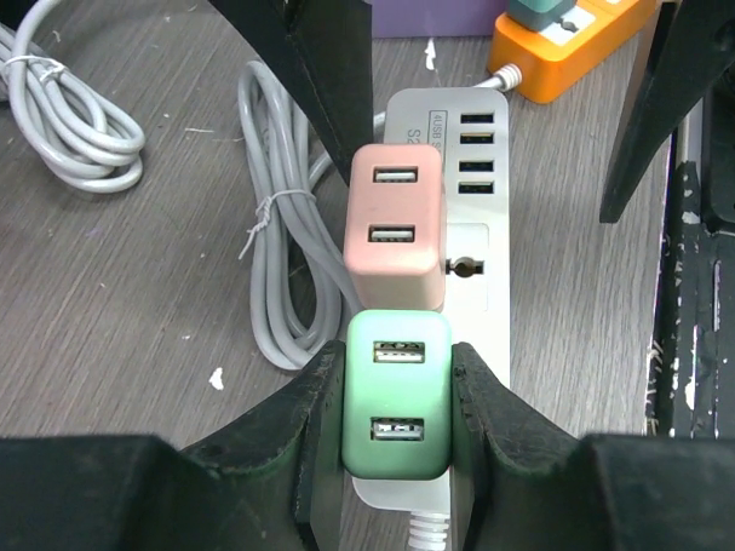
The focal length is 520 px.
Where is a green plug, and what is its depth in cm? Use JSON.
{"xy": [397, 339], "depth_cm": 12.6}
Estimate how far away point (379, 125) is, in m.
0.285
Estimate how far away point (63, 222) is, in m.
0.279
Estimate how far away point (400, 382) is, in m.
0.123
